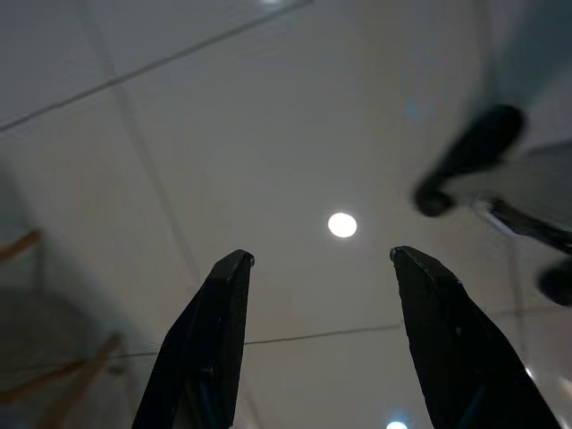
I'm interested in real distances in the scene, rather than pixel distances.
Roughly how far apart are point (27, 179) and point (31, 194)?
0.036 m

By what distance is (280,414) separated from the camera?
33.19 inches

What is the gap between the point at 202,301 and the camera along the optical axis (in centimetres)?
8.1

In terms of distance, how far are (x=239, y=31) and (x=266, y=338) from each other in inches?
23.54

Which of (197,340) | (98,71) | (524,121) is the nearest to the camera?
(197,340)

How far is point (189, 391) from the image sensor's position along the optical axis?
0.065 meters

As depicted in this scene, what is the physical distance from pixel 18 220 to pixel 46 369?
1.390 ft

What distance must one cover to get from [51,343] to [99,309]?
0.209 meters

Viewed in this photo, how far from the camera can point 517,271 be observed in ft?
1.947

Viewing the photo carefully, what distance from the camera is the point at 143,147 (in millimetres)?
715

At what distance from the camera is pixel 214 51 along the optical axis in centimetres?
60.8

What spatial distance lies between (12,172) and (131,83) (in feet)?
1.384

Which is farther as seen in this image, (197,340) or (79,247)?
(79,247)

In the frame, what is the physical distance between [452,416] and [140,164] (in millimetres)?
750

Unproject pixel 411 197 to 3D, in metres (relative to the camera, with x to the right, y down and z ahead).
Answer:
(0.198, -0.025, 0.596)

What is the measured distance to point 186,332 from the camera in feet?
0.246

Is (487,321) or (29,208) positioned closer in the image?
(487,321)

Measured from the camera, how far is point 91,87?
0.708 metres

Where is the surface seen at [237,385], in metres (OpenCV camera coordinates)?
(-0.013, 0.041, 0.085)

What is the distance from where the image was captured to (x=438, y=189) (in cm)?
57.9

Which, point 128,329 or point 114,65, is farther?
point 128,329

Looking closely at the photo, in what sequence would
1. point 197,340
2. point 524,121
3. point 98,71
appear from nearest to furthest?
point 197,340
point 524,121
point 98,71

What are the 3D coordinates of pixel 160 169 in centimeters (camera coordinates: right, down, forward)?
(-25.9, -8.6, 72.0)
